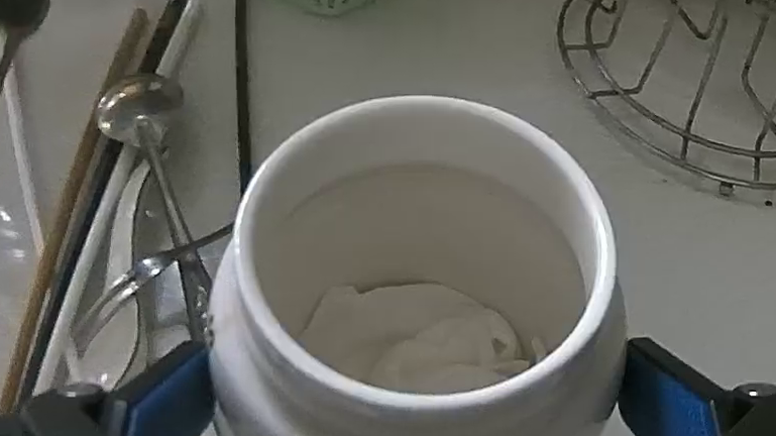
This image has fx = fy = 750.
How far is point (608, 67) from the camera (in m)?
0.342
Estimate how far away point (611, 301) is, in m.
0.107
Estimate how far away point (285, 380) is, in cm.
9.7
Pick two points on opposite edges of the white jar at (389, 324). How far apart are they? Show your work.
Real span ~ 6.3 cm
Endpoints: (212, 327), (624, 321)
Span in the image = sqrt((624 - 212)**2 + (327 - 321)**2) = 412 px
